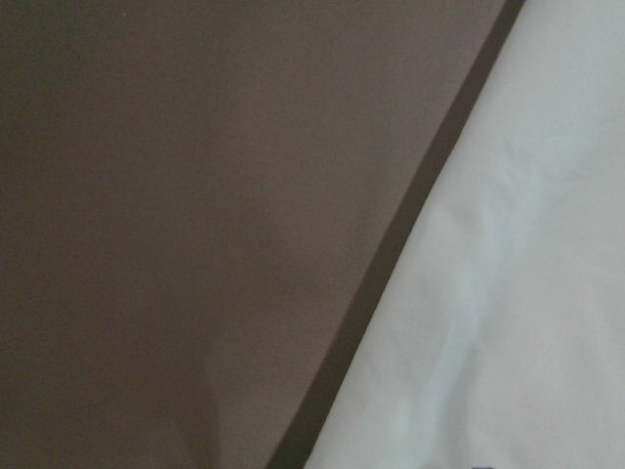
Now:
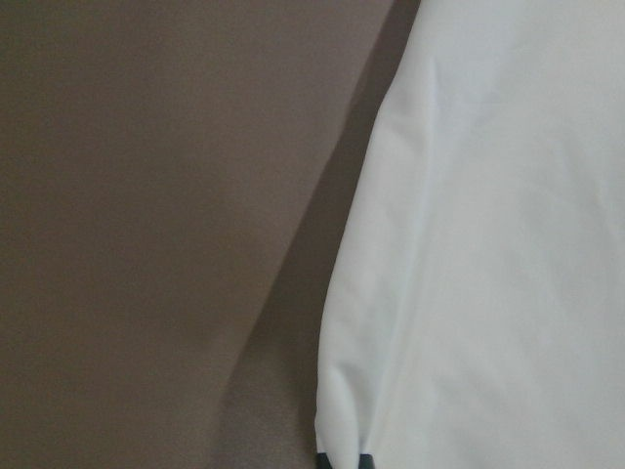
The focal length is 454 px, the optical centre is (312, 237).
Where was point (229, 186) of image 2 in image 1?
[275, 290]
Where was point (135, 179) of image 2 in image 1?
[175, 280]
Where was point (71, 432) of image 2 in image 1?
out of view
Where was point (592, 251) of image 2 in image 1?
out of view
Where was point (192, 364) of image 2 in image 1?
out of view
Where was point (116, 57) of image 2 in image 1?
[166, 149]
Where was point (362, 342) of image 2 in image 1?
out of view
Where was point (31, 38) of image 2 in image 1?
[79, 128]
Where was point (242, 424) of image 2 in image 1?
out of view
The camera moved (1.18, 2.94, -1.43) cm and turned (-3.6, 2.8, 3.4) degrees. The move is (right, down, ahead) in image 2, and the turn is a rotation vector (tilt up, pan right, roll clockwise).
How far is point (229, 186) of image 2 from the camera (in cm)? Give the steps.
In image 1: (275, 290)
Lens distortion: small
Corrected for the turn = (275, 290) rotated by (3.6, -2.8, -3.4) degrees = (255, 264)
Parallax in y = 264 − 186 = 78 px
Pixels from centre = 264 − 237 = 27 px
Depth = (focal length × move down − pixels from centre × move ahead) ÷ parallax = (454 × 2.94 − 27 × (-1.43)) ÷ 78 = (1334.76 − (-38.61)) ÷ 78 = 1373.37 ÷ 78 = 17.6 cm
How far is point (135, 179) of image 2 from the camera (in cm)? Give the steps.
In image 1: (175, 280)
Lens distortion: small
Corrected for the turn = (175, 280) rotated by (3.6, -2.8, -3.4) degrees = (153, 261)
Parallax in y = 261 − 179 = 82 px
Pixels from centre = 261 − 237 = 24 px
Depth = (focal length × move down − pixels from centre × move ahead) ÷ parallax = (454 × 2.94 − 24 × (-1.43)) ÷ 82 = (1334.76 − (-34.32)) ÷ 82 = 1369.08 ÷ 82 = 16.7 cm
